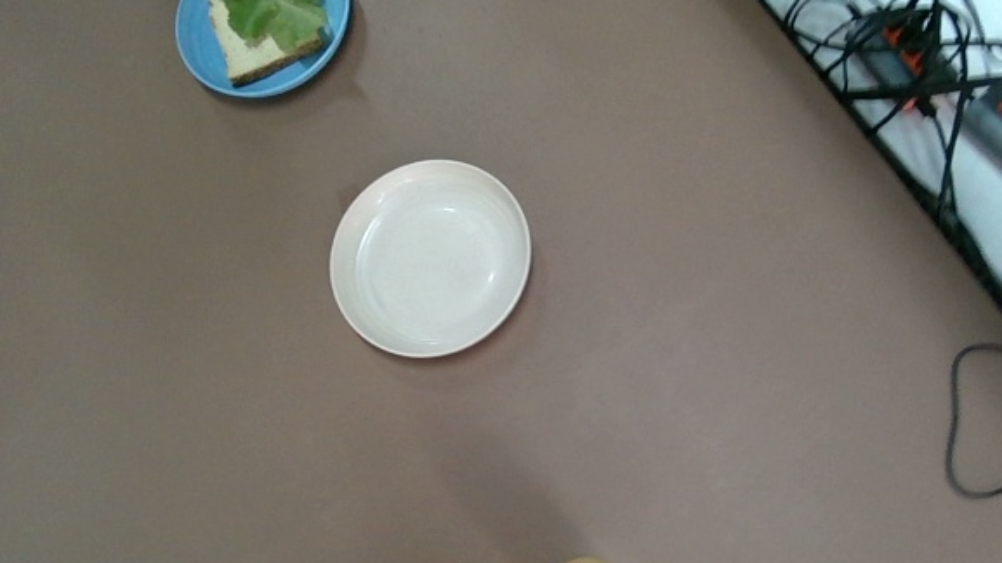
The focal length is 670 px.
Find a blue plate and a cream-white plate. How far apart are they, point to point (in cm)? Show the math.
Blue plate: at (198, 46), depth ≈ 73.1 cm
Cream-white plate: at (429, 245), depth ≈ 66.5 cm
Difference in the image plane ≈ 35.6 cm
Depth difference = 73.1 - 66.5 = 6.6 cm
Total distance = sqrt(difference in the image plane^2 + depth difference^2) = sqrt(35.6^2 + 6.6^2) = 36.2 cm
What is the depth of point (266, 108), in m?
0.727
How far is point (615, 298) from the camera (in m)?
0.639
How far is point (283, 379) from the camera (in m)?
0.669
